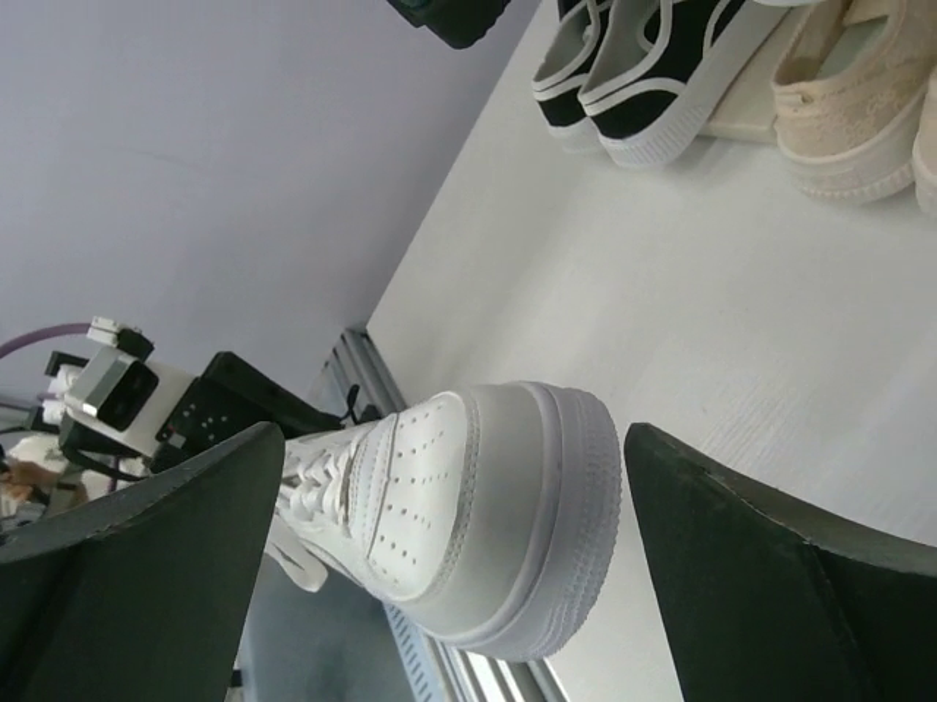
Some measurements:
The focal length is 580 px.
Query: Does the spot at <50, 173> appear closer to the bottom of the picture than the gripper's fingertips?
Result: no
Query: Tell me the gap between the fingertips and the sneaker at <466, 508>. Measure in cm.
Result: 2.5 cm
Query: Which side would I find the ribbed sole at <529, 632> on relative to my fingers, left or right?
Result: right
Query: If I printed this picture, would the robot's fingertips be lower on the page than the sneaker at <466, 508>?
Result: no
